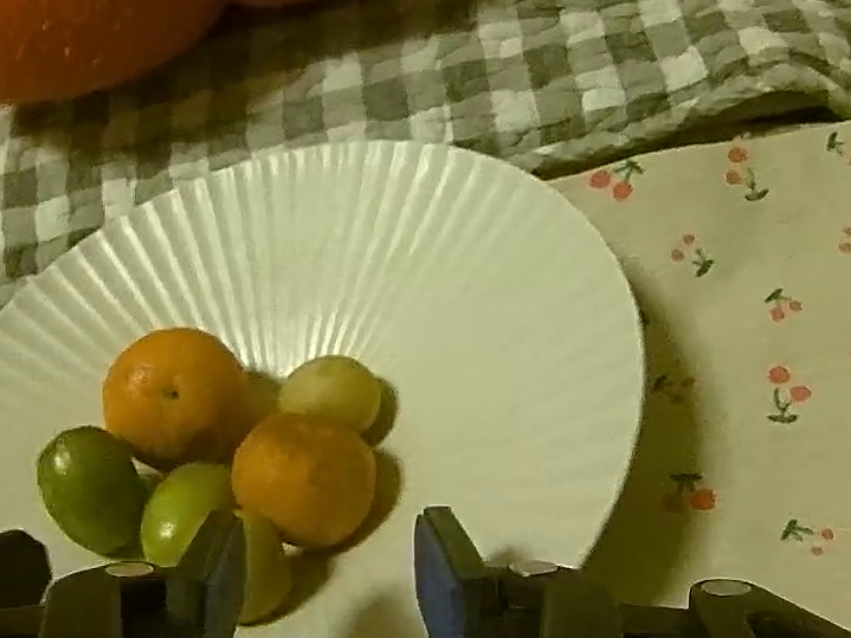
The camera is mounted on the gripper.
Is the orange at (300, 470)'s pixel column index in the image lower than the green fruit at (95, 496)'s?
no
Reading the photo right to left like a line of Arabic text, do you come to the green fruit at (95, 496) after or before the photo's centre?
after
